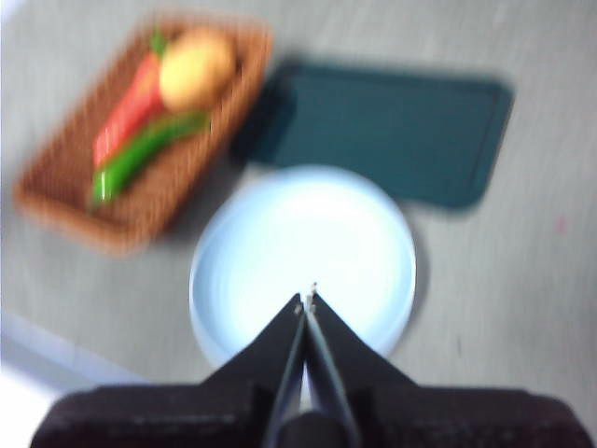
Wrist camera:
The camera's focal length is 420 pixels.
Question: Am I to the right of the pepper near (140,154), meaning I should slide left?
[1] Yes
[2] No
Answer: [1] Yes

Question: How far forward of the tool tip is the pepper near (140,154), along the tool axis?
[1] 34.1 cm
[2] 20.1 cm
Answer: [1] 34.1 cm

